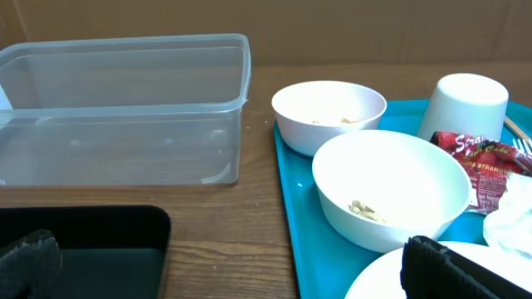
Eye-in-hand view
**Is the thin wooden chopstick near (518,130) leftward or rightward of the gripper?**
Right

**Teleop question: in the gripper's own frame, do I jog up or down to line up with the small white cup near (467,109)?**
Down

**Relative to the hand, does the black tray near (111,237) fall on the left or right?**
Left

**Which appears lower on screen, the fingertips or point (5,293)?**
Point (5,293)

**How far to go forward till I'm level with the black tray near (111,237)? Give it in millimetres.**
153mm

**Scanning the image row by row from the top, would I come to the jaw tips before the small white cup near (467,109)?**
No

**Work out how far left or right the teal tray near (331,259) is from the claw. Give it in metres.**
Right 0.078m

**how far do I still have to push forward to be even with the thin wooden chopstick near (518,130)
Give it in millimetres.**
287mm

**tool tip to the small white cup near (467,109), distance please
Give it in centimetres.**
31.1cm

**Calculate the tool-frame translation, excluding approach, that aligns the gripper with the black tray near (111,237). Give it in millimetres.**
Left 99mm and down 142mm

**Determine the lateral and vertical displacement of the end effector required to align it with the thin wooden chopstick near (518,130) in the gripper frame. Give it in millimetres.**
Right 322mm and down 113mm

